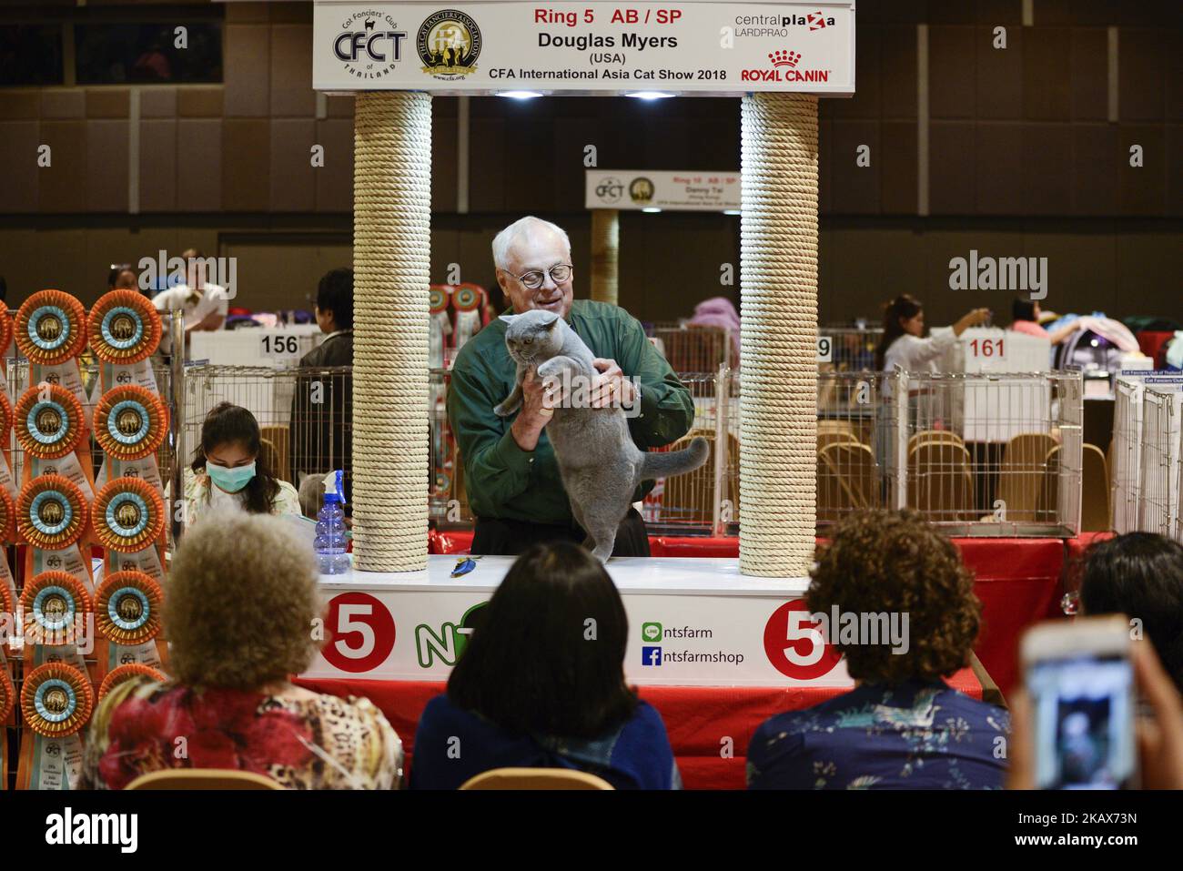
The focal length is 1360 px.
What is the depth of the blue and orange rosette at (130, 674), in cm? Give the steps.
Endpoints: (97, 696), (164, 671)
Actual span ≈ 16.6 cm
Apparent span = √((164 − 97)² + (696 − 671)²) = 72 px
Distance from the camera = focal length × actual span / apparent span = 1360 × 16.6 / 72 = 313.6 cm
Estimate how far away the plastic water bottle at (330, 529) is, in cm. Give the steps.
Endpoints: (326, 475), (336, 575)
Actual span ≈ 24.6 cm
Apparent span = √((336 − 326)² + (575 − 475)²) = 100 px
Distance from the camera = focal length × actual span / apparent span = 1360 × 24.6 / 100 = 334.6 cm
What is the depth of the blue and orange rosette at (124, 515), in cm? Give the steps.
Endpoints: (127, 476), (127, 553)
Actual span ≈ 18.0 cm
Apparent span = 553 − 476 = 77 px
Distance from the camera = focal length × actual span / apparent span = 1360 × 18.0 / 77 = 317.9 cm
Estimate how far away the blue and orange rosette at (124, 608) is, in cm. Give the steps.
Endpoints: (128, 570), (128, 645)
Actual span ≈ 17.6 cm
Apparent span = 645 − 570 = 75 px
Distance from the camera = focal length × actual span / apparent span = 1360 × 17.6 / 75 = 319.1 cm
